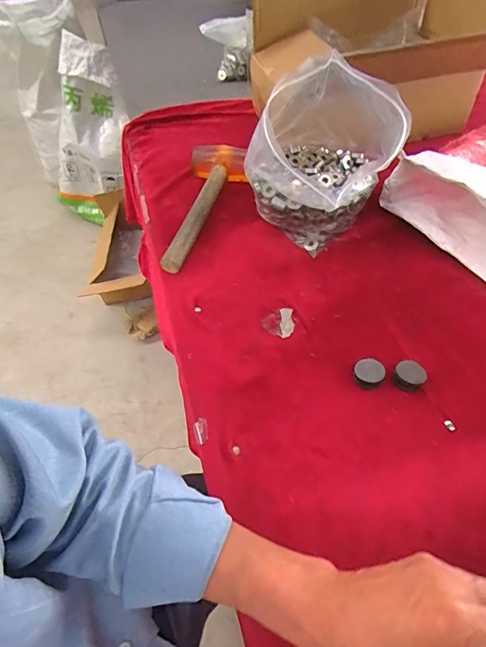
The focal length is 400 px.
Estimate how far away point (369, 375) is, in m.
0.442
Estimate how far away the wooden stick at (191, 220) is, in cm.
61.2
